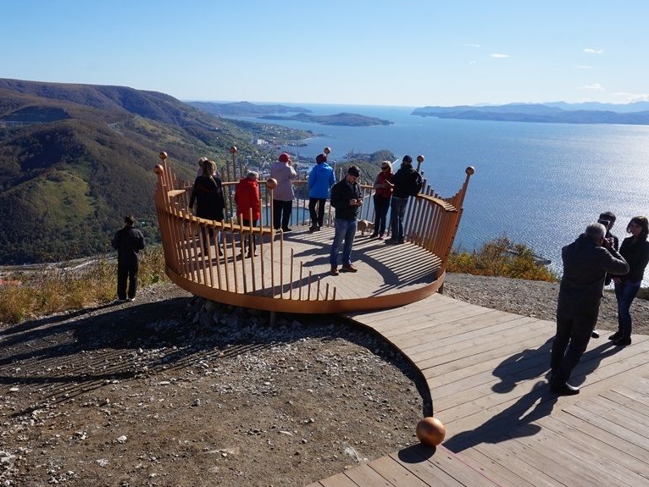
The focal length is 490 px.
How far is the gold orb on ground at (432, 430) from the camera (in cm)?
397.9
